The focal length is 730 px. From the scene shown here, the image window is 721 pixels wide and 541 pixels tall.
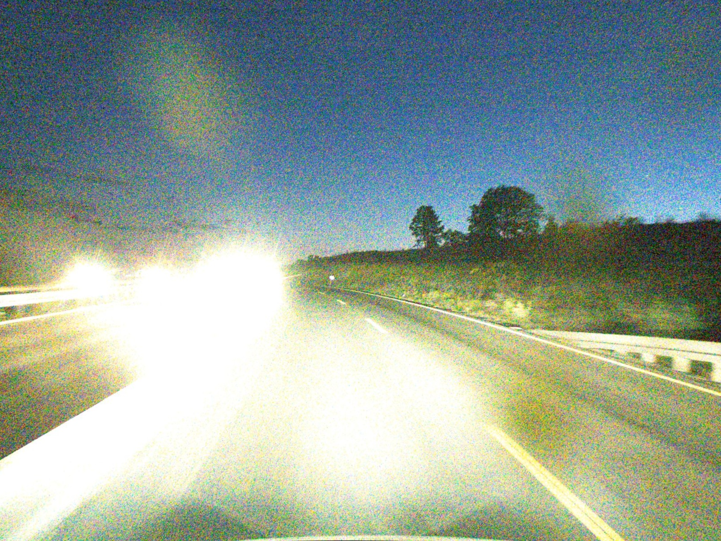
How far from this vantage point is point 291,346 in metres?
15.8

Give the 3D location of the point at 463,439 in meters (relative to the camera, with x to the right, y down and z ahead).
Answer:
(0.97, 1.53, 6.95)

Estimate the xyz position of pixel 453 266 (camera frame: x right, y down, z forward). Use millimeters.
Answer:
(9258, -347, 72867)

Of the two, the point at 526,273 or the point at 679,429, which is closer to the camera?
the point at 679,429

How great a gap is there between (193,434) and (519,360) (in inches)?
324

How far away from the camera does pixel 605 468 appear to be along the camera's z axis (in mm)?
5970

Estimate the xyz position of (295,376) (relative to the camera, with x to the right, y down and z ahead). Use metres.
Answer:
(-0.97, 1.52, 10.93)

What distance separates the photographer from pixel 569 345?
17449 millimetres

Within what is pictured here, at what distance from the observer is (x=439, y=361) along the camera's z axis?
13.5 meters

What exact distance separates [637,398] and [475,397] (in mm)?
2148

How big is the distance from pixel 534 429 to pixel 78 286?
75.7 feet

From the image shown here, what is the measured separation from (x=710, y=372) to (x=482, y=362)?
4.01m

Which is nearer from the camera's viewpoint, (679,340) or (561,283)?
(679,340)

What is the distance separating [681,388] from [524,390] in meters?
2.39

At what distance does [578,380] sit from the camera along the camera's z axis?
11.4m

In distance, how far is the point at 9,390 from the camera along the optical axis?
912 centimetres

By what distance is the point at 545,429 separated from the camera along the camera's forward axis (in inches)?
294

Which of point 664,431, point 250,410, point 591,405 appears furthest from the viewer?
point 591,405

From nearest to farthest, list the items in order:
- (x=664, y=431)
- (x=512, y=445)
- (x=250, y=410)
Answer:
(x=512, y=445) < (x=664, y=431) < (x=250, y=410)

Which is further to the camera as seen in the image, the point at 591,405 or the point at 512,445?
the point at 591,405

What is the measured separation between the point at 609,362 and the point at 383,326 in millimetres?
9340

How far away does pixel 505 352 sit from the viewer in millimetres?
15422

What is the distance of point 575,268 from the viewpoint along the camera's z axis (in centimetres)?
4269
